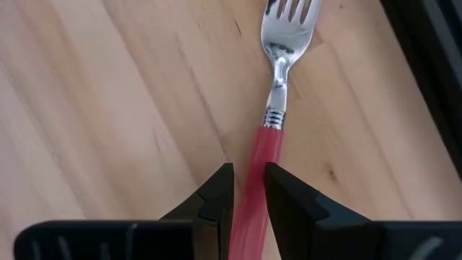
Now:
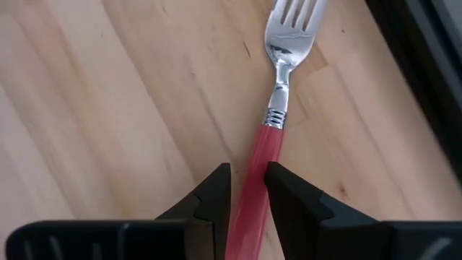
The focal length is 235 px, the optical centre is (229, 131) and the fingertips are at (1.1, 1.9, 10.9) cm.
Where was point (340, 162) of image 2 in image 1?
[332, 149]
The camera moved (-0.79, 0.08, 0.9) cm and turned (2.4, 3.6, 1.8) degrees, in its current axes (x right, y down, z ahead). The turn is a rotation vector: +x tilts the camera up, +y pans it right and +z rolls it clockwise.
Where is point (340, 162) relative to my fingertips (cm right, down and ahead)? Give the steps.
Match in image 1: (332, 149)
Lens distortion: small
Corrected for the turn = (332, 149) rotated by (-2.4, -3.6, -1.8) degrees = (316, 155)
Shift in x = 316 - 340 = -24 px
Pixels from centre = 316 - 229 = 87 px
Depth = (focal length * move right - pixels from centre * move ahead) / shift = (235 * (-0.79) - 87 * 0.9) / (-24) = (-185.65 - 78.3) / (-24) = -263.95 / (-24) = 11.0 cm
Right of the camera = (x - centre x) * depth / focal length = (340 - 229) * 11.0 / 235 = 5.2 cm
Down from the camera = (y - centre y) * depth / focal length = (162 - 131) * 11.0 / 235 = 1.5 cm
From the fingertips = (right, down, depth) - fingertips = (5.2, 1.5, 11.0) - (1.1, 1.9, 10.9) = (4.1, -0.4, 0.1) cm
Between the fingers? maybe
